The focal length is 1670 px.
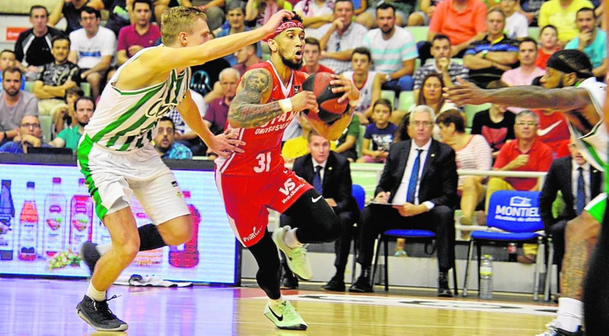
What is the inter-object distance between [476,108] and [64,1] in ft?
30.0

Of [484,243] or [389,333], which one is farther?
[484,243]

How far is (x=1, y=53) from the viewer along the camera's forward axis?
24.9 metres

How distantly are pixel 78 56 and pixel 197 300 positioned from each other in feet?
37.1

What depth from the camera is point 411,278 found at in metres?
19.1

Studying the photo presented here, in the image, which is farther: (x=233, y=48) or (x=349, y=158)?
(x=349, y=158)

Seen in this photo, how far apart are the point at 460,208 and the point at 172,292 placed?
429cm

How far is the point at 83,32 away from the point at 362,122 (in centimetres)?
616

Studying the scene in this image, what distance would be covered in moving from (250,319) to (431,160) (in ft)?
19.9

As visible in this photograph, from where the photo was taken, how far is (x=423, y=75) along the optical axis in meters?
21.0

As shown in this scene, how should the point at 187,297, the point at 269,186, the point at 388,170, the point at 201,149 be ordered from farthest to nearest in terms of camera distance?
the point at 201,149 > the point at 388,170 > the point at 187,297 > the point at 269,186

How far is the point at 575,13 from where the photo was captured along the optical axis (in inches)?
843

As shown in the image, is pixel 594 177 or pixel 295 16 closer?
pixel 295 16

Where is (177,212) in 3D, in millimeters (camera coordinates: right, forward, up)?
(-845, 11167, -298)

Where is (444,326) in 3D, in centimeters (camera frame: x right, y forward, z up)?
(101, 1210, -114)

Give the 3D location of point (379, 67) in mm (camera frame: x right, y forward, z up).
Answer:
(1018, 22588, 1360)

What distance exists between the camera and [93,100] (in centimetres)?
2382

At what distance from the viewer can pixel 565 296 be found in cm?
1007

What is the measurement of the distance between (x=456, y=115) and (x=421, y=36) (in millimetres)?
4600

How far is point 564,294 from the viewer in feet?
33.1

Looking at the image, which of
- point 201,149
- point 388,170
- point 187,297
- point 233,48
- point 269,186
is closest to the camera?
point 233,48

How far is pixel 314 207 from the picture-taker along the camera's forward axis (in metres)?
11.7

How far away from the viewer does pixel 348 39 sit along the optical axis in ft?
76.2
